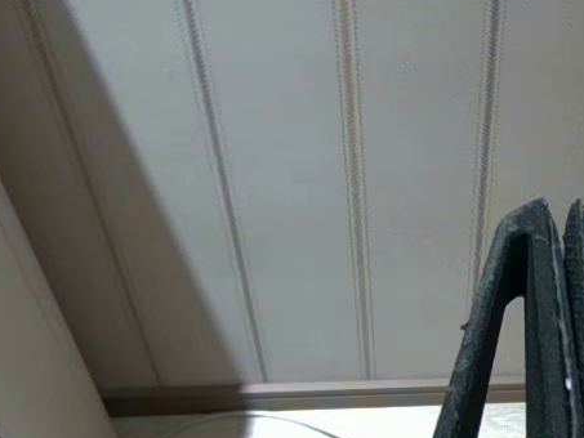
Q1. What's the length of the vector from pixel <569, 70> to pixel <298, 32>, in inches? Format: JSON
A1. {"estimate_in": 8.3}

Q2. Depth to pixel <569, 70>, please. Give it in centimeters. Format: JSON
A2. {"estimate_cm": 63.0}

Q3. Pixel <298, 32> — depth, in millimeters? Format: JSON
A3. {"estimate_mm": 662}

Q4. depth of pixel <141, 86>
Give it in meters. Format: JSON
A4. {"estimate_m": 0.726}

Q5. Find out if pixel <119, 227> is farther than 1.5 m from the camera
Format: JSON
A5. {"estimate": false}

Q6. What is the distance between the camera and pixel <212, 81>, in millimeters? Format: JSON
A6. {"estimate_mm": 711}

